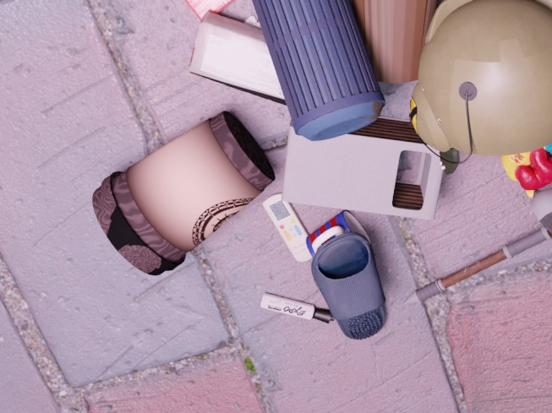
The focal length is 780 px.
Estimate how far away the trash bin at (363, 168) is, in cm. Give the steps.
Edges: (286, 155), (443, 173)
Physical size across the line of sight ~ 23.8 cm
Size in pixels = sqrt((443 - 286)**2 + (173 - 155)**2) = 158 px
Depth = focal length * physical size / size in pixels = 780 * 23.8 / 158 = 117.5 cm
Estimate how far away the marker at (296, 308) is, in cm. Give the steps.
Edges: (261, 299), (332, 317)
Physical size across the line of sight ~ 12.4 cm
Size in pixels = sqrt((332 - 261)**2 + (317 - 299)**2) = 73 px
Depth = focal length * physical size / size in pixels = 780 * 12.4 / 73 = 132.5 cm
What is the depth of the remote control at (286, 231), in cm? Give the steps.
Edges: (271, 196), (309, 259)
Physical size across the line of sight ~ 12.1 cm
Size in pixels = sqrt((309 - 271)**2 + (259 - 196)**2) = 74 px
Depth = focal length * physical size / size in pixels = 780 * 12.1 / 74 = 127.5 cm
